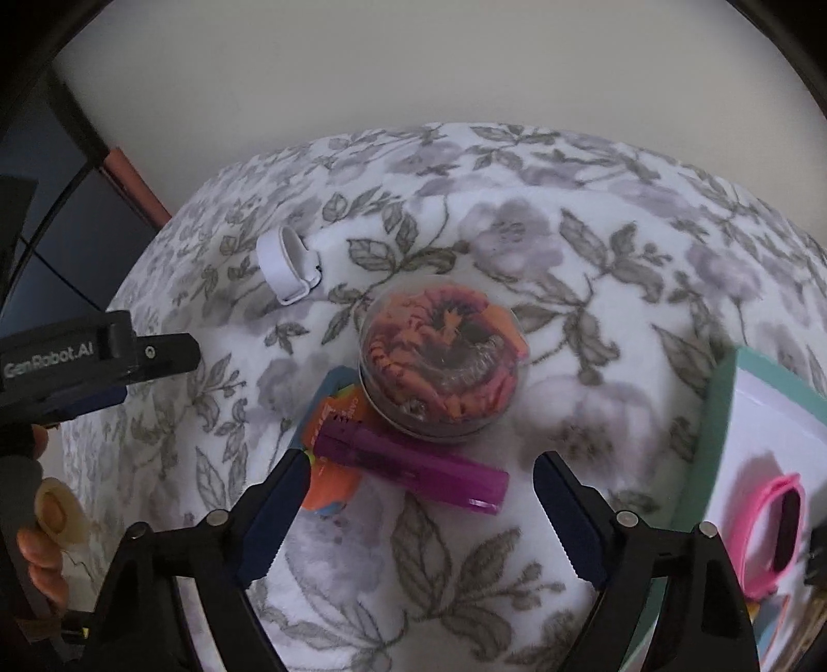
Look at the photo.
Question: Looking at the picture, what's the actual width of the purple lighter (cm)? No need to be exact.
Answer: 2 centimetres

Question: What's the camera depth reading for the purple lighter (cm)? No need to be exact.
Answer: 12 centimetres

